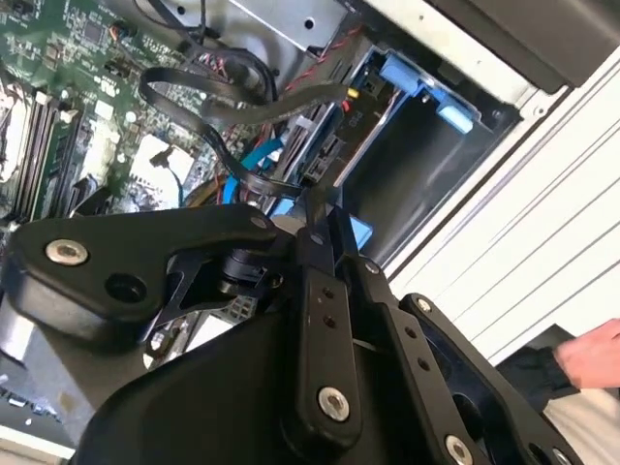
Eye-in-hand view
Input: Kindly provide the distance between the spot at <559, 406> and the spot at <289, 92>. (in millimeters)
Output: 665 millimeters or so.
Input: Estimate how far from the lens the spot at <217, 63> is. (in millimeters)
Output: 285 millimeters from the camera.
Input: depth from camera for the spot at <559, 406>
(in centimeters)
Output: Depth: 62.0 centimeters.
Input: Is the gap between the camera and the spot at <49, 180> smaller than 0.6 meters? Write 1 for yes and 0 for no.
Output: 1
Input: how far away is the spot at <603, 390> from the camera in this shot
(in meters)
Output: Depth: 0.623 meters.
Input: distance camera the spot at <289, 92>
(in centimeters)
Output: Looks like 29.1 centimeters.
